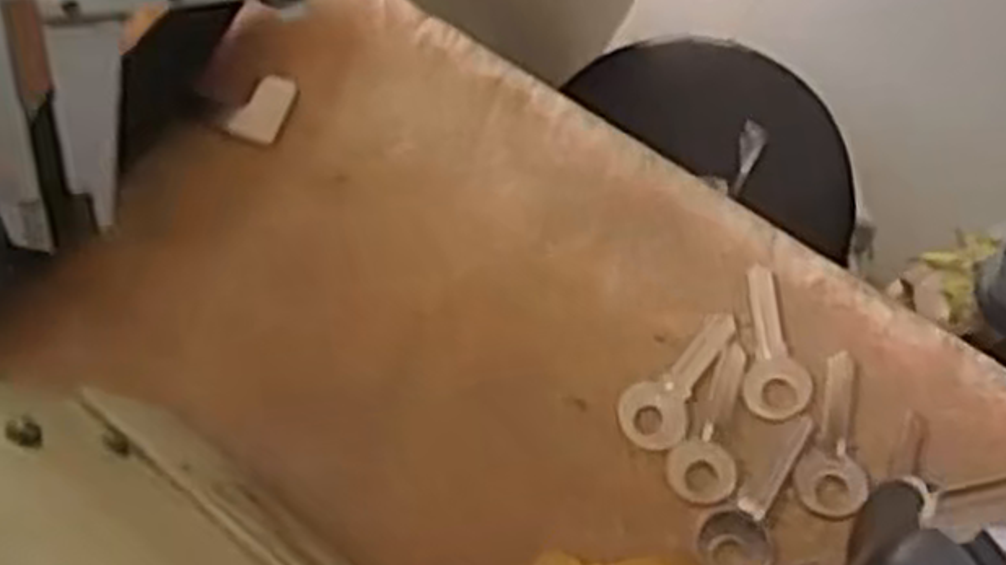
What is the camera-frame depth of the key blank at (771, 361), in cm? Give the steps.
Opposite edges: (772, 271), (771, 425)
Actual size across the line of sight ~ 4.2 cm
Size in pixels = sqrt((772 - 771)**2 + (425 - 271)**2) = 154 px
Focal length ~ 1250 px
Distance = focal length * actual size / size in pixels = 1250 * 4.2 / 154 = 34.1 cm
